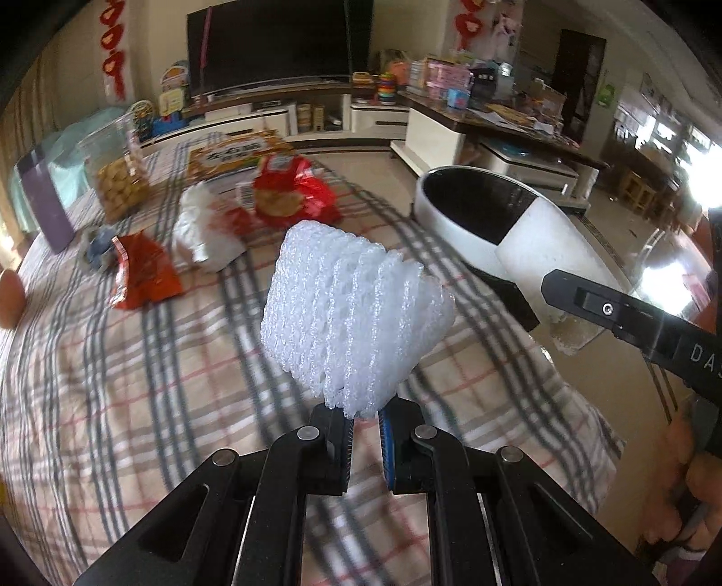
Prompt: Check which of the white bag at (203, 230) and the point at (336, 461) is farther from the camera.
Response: white bag at (203, 230)

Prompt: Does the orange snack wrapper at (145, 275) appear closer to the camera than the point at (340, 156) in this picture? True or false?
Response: True

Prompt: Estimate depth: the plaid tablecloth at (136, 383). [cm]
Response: 14.5

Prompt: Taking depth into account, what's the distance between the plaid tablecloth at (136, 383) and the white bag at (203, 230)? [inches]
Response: 4.9

